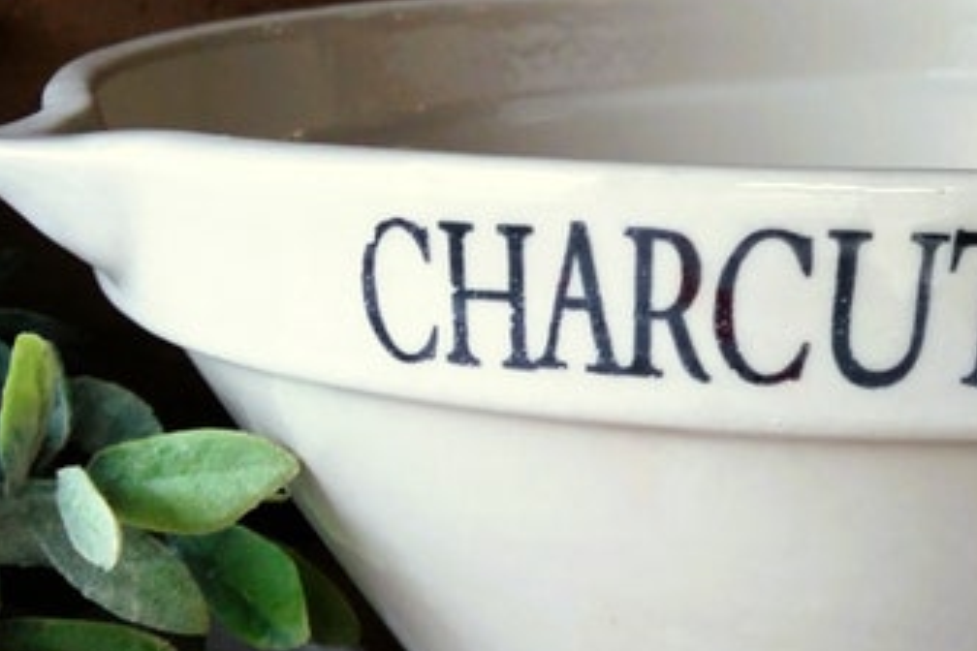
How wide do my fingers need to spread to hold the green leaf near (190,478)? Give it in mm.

roughly 17 millimeters

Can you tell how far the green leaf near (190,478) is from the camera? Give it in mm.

roughly 532 millimeters

